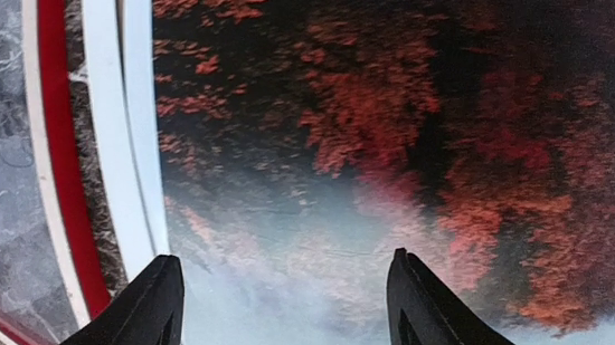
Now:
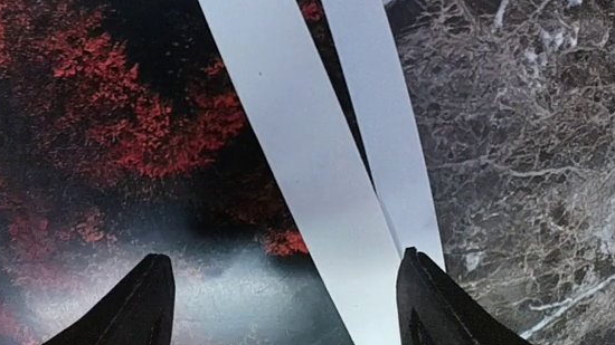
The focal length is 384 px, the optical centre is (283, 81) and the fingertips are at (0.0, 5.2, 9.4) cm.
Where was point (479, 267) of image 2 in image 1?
out of view
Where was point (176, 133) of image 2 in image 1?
out of view
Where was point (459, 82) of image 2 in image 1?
out of view
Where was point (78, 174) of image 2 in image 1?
[596, 37]
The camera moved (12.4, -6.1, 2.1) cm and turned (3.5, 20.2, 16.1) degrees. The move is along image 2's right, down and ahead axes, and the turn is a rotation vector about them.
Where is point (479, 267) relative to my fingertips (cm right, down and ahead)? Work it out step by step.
Same point in image 1: out of view, so can't triangulate
Estimated depth ≈ 11.9 cm
Right of the camera ≈ 7.3 cm
Down from the camera ≈ 7.0 cm
From the fingertips = (right, down, depth) − fingertips = (7.3, 7.0, 11.9) − (0.0, 5.2, 9.4) = (7.3, 1.8, 2.5) cm
Is that point where the fingertips would close? no
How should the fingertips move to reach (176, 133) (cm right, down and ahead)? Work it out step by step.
Same point in image 1: out of view, so can't triangulate
Estimated depth ≈ 11.0 cm
Right of the camera = (x − centre x) × depth ÷ focal length = (176 − 283) × 11.0 ÷ 384 = -3.1 cm
Down from the camera = (y − centre y) × depth ÷ focal length = (133 − 81) × 11.0 ÷ 384 = 1.5 cm
From the fingertips = (right, down, depth) − fingertips = (-3.1, 1.5, 11.0) − (0.0, 5.2, 9.4) = (-3.1, -3.7, 1.6) cm
Is that point where the fingertips would close? no
